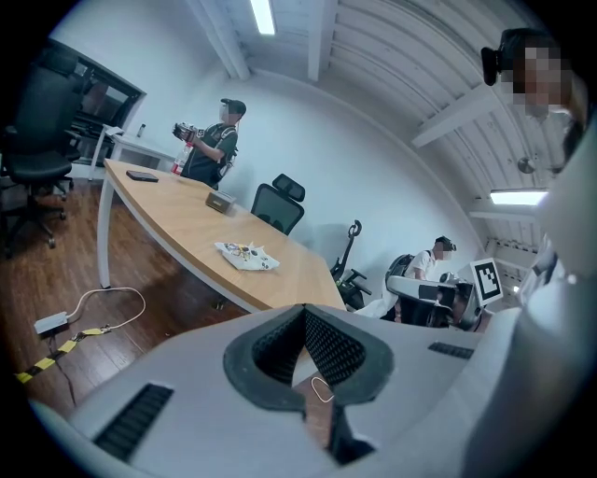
Checking: how far is point (338, 184) from my camera right now?
Somewhere near 5.8 ft.

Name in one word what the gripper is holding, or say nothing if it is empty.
Nothing

Going by depth from the camera, is point (300, 123) the nearer one relative to the person located at (216, 141)? Return a boolean.
false

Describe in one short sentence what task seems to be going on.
People wearing caps or head-mounted gear seem to be handling or testing hand-held gripper devices in an office.

Tell me how far into the scene point (379, 201) sits, measured from the camera.
About 5.9 ft from the camera.

What's the straight distance from point (387, 299) over to the person located at (216, 141)?
approx 5.1 ft

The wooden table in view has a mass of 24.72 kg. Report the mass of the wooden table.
24.72 kg

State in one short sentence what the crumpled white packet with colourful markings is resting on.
The crumpled white packet is on the wooden table.

